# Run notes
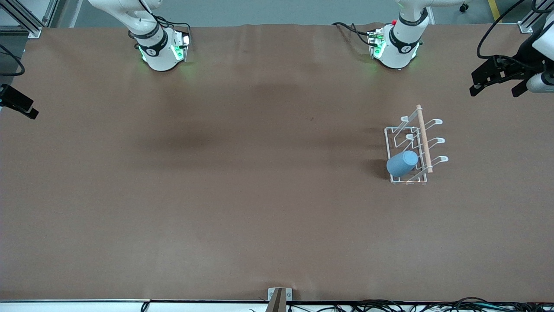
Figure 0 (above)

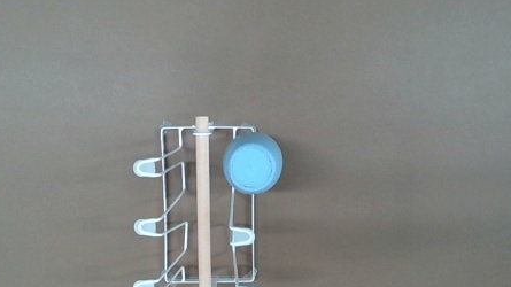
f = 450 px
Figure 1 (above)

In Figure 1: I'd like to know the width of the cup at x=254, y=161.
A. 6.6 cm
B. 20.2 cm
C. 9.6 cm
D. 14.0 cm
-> A. 6.6 cm
